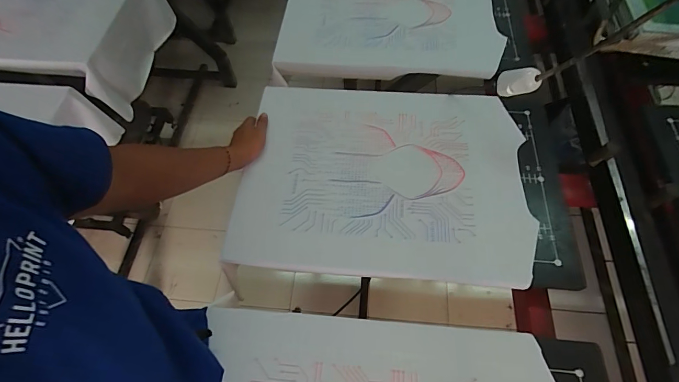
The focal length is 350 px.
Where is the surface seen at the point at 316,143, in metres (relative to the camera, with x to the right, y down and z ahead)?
(-0.048, -0.098, 0.728)

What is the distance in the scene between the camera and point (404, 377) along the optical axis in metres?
0.516

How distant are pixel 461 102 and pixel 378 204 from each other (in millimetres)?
318

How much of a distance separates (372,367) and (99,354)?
368mm

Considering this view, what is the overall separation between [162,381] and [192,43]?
2.177m

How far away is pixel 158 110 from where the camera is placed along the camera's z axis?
1726 millimetres

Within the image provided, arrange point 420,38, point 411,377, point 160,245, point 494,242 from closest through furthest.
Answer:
1. point 411,377
2. point 494,242
3. point 420,38
4. point 160,245

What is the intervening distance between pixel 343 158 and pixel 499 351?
1.389ft

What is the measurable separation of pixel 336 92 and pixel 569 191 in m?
0.515

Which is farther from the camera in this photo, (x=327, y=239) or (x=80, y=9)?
(x=80, y=9)

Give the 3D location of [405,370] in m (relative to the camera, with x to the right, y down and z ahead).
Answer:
(0.097, 0.263, 0.520)

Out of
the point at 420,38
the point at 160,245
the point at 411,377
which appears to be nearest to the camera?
the point at 411,377

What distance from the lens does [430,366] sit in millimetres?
520

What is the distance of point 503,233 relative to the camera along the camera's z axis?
60.7cm

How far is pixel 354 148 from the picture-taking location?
719 mm

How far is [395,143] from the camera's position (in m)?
0.717

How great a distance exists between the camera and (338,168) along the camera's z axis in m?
0.698

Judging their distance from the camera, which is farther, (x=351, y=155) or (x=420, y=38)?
(x=420, y=38)

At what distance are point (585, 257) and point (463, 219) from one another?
1200 mm

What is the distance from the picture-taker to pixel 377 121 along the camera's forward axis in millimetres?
758

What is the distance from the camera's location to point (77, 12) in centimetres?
106.2

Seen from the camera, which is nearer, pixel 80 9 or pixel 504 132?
pixel 504 132

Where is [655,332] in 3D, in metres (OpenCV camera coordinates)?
(0.482, 0.216, 0.539)
